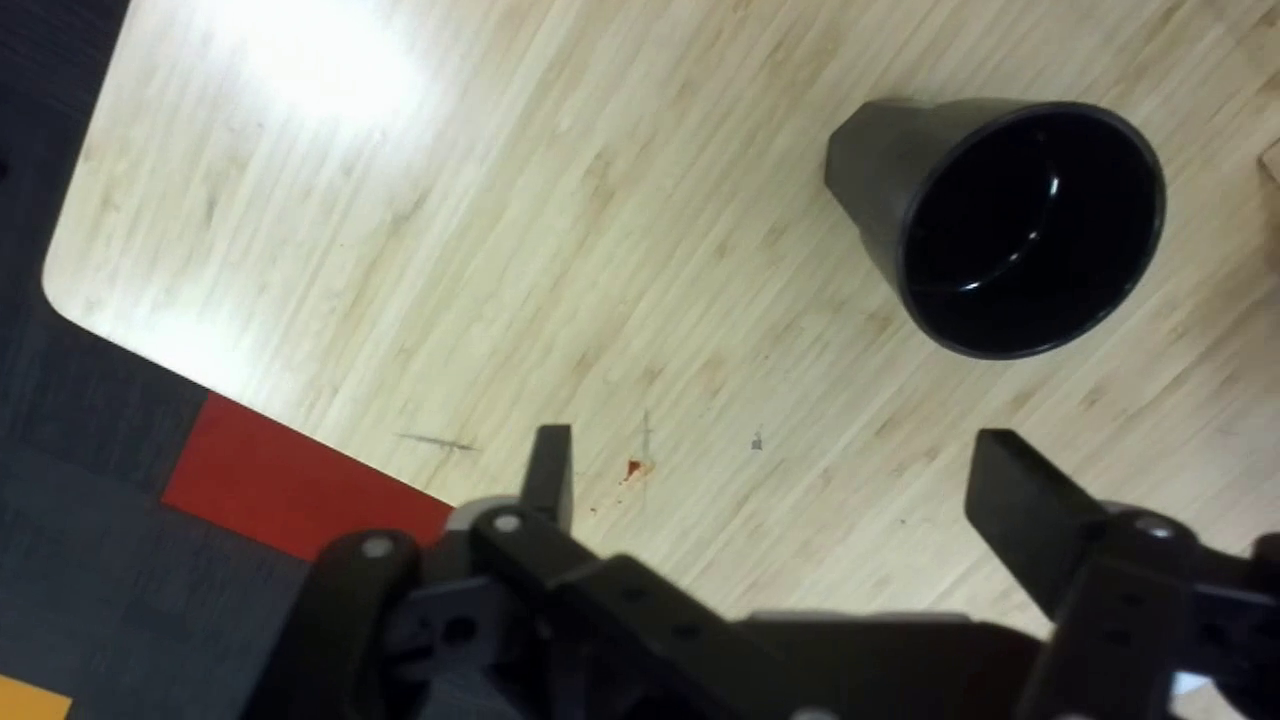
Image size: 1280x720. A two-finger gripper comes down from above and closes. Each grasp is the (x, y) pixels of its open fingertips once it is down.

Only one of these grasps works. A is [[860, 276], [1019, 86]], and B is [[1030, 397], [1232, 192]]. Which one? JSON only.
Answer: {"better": "A", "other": "misses"}

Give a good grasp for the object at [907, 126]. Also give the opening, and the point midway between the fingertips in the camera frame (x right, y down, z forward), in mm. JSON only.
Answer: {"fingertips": [[869, 289], [1026, 76]], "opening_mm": 90, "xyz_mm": [112, -65, 272]}

